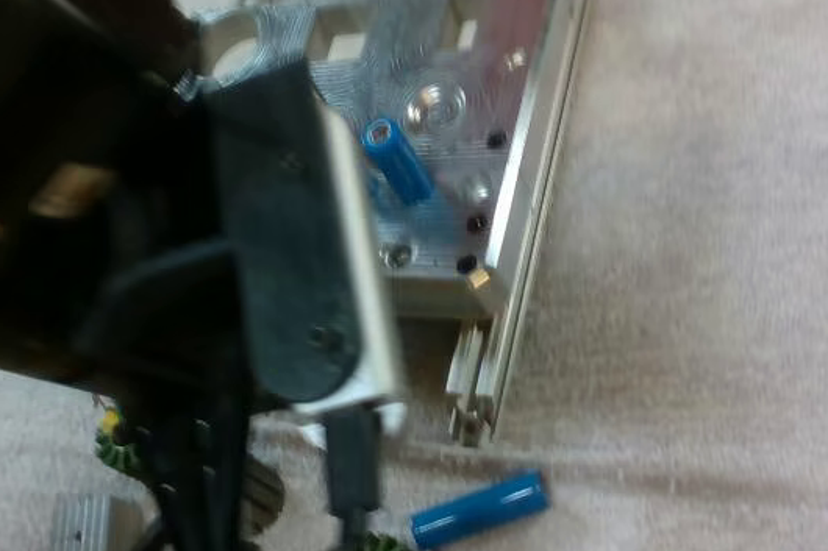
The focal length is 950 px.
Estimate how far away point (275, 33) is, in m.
0.567
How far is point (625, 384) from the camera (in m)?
0.451
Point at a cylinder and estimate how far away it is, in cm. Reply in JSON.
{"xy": [517, 498], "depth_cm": 43.6}
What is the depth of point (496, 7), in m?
0.501
